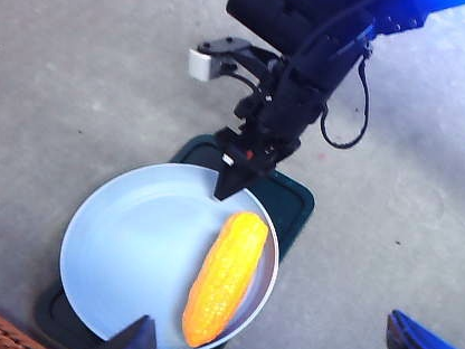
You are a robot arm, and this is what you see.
Q: Which way should the gripper move sideways to back away from the orange-yellow corn, left or right, from the camera's view?
A. right
B. left
A: A. right
Q: Should a planner that only sees the left half of the picture be able to grasp the light blue plate at 132,251?
A. yes
B. no
A: A. yes
